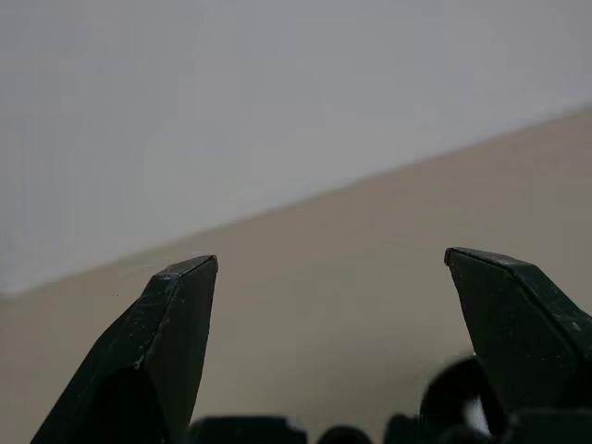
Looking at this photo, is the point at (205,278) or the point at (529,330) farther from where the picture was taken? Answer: the point at (205,278)
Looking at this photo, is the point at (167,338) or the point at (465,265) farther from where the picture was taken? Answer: the point at (465,265)
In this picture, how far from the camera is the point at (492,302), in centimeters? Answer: 8.2 cm
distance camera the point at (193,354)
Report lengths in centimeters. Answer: 8.1 cm
